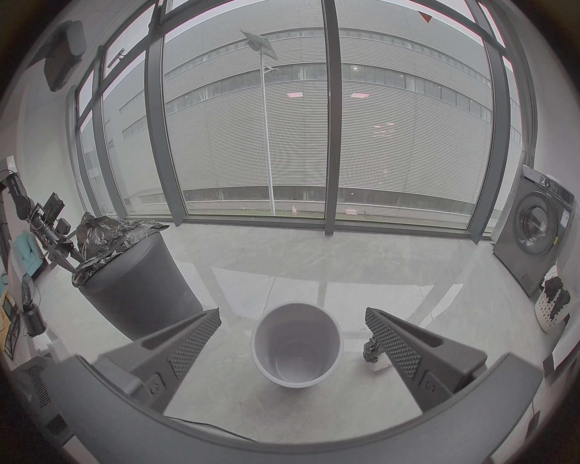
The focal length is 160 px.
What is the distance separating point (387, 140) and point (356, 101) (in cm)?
33.0

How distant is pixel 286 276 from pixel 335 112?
972 mm

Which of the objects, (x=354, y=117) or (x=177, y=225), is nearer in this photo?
(x=354, y=117)

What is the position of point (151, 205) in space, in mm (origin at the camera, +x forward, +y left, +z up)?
(1521, 1693, 331)

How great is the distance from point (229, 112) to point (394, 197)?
1407 millimetres

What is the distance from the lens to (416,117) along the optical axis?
723mm

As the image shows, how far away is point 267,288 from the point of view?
0.763 m

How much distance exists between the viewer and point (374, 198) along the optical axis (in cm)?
110.0

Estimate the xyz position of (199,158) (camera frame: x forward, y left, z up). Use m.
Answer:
(1.173, 0.781, 0.645)

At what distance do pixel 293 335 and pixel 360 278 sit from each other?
47.2 centimetres

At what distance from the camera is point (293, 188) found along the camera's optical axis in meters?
1.190

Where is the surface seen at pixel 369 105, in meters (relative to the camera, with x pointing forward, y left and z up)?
(0.767, -0.521, 0.824)

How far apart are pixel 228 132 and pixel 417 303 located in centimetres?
161.8

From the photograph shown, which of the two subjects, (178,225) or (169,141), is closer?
(169,141)

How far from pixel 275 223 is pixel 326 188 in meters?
0.487

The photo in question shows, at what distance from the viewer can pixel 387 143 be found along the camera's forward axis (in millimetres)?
873

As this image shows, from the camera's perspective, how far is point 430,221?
108.2cm

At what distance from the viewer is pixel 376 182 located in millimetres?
1035

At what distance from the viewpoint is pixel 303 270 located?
34.02 inches

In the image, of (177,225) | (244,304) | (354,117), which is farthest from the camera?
(177,225)

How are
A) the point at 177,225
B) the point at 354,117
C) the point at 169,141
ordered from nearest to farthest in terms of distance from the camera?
the point at 354,117 < the point at 169,141 < the point at 177,225

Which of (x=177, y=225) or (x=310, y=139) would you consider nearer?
(x=310, y=139)

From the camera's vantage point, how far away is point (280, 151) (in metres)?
1.055
